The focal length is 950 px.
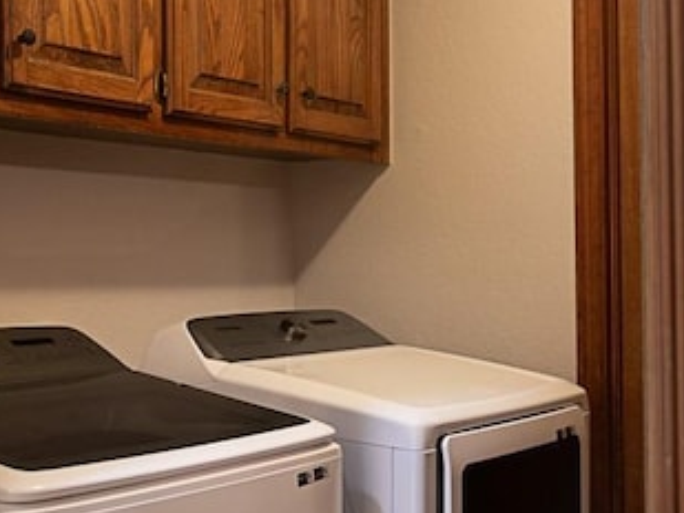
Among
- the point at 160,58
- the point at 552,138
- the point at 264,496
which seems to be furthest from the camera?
the point at 552,138

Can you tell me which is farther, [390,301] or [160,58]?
[390,301]

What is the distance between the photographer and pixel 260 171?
263cm

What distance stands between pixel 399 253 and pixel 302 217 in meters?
0.33

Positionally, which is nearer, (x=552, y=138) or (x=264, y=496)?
(x=264, y=496)

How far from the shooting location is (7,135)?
6.52 ft

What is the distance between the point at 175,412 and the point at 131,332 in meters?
0.77

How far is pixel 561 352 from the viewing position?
7.50ft

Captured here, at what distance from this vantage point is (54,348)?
1.83m

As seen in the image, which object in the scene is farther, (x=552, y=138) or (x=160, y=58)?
(x=552, y=138)

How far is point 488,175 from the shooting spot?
2.38 metres

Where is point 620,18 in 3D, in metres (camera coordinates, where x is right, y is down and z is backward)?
(0.62, -0.54, -2.27)

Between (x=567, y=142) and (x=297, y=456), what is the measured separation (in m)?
1.15

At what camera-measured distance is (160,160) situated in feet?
7.65

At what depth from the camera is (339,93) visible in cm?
239

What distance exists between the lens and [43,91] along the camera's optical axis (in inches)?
67.2

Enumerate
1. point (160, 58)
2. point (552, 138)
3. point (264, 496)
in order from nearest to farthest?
1. point (264, 496)
2. point (160, 58)
3. point (552, 138)

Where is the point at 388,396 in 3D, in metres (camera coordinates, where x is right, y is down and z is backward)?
(0.08, 0.25, -1.75)

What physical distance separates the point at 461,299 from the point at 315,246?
47 centimetres

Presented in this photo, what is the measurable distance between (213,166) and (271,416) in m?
1.07

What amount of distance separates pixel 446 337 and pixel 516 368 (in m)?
0.21

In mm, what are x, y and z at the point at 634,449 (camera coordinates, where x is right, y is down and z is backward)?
(651, 438, -2270)

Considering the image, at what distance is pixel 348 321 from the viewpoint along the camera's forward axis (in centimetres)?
246
